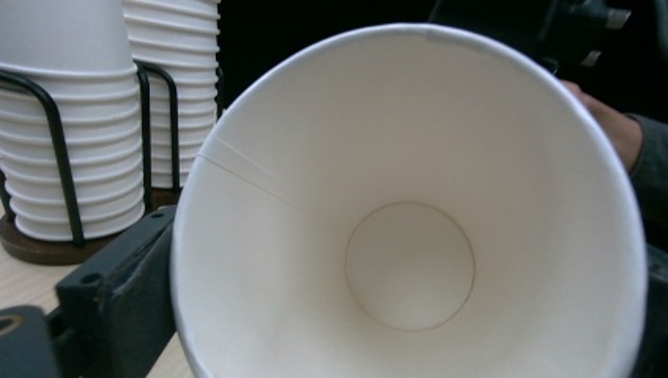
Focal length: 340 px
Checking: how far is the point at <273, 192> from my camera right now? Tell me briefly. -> It's about 9.0 centimeters away.
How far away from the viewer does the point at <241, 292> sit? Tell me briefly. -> Estimated at 8.1 centimeters.
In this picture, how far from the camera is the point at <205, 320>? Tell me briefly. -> It's 6.9 centimeters away.
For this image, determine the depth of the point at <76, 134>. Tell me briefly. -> Its depth is about 21.6 centimeters.
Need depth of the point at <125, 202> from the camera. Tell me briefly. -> The camera is 26.1 centimeters from the point at <125, 202>.
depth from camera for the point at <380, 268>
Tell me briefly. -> It's 11.7 centimeters away.
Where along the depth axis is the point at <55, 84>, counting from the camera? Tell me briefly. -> The point at <55, 84> sits about 20.1 centimeters away.
